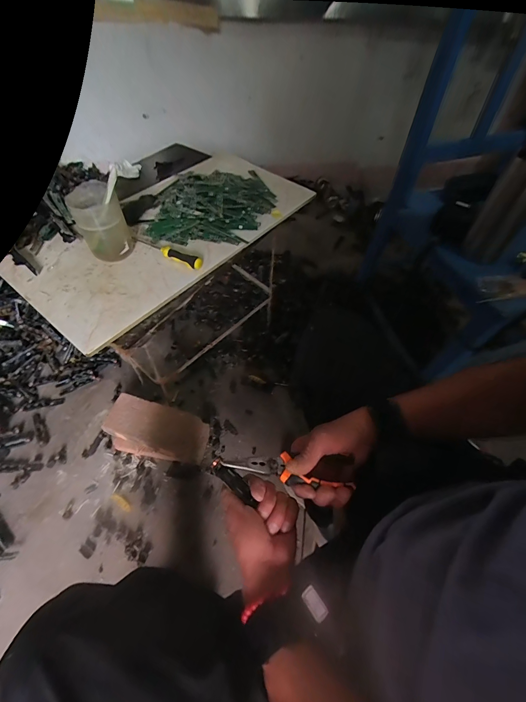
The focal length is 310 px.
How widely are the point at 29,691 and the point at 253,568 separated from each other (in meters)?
0.183

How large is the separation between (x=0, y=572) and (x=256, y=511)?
2.141 ft

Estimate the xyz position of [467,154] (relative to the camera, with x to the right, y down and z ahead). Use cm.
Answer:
(41.2, -39.5, 63.3)

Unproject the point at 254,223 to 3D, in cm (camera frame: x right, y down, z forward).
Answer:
(-1.8, -25.6, 63.2)

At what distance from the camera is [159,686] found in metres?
0.242

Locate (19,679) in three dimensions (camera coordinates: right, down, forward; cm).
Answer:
(-18.2, 24.4, 23.4)

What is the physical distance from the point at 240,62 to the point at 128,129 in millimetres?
496

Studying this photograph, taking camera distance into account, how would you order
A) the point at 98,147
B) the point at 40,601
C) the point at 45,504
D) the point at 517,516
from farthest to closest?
the point at 98,147, the point at 45,504, the point at 40,601, the point at 517,516

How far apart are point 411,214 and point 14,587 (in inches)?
43.83

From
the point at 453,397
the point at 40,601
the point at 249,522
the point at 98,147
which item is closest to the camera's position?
the point at 249,522

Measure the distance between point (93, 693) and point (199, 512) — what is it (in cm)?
51.2

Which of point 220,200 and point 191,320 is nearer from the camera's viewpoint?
point 220,200

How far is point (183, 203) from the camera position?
62.8cm

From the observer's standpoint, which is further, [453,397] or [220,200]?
[220,200]

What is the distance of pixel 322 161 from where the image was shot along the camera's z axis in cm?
119.3

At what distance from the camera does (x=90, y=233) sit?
0.521 m

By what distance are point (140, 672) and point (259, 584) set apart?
0.110 meters

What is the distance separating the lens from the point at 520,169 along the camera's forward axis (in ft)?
1.540

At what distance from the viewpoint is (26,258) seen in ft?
1.780

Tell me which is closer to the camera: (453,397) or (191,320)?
(453,397)

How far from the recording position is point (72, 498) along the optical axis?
2.360ft

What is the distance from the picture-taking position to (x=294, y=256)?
1159 mm

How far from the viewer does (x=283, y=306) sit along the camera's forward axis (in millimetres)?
987
